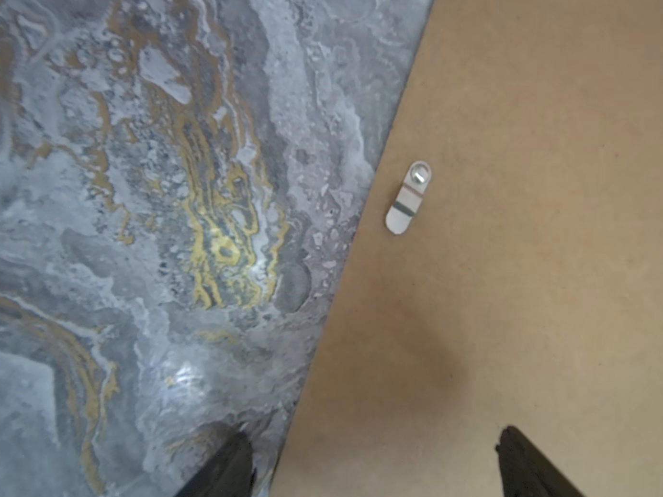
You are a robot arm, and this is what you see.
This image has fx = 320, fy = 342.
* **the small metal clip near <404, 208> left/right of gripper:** Right.
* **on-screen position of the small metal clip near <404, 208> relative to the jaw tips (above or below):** Above.
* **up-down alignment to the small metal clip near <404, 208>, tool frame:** Up 55 mm.
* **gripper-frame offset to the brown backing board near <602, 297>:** Right 89 mm, up 21 mm, forward 44 mm.
